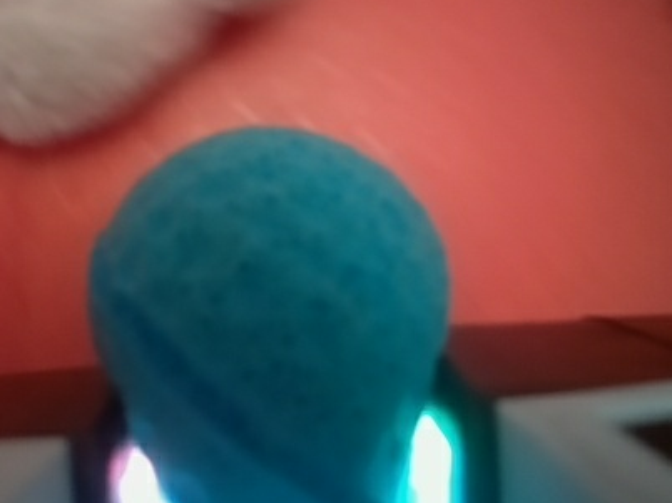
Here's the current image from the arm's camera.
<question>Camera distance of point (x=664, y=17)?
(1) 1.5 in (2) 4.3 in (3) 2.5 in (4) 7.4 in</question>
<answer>2</answer>
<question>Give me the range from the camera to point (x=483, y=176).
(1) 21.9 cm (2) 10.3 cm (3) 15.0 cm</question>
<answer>2</answer>
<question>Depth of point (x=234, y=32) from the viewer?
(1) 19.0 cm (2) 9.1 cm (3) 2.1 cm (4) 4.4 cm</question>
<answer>2</answer>
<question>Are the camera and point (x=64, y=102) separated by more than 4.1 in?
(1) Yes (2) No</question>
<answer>2</answer>
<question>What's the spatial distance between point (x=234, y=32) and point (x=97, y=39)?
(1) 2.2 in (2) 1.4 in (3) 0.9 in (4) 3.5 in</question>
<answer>2</answer>
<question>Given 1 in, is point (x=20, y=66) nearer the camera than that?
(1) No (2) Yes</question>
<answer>1</answer>
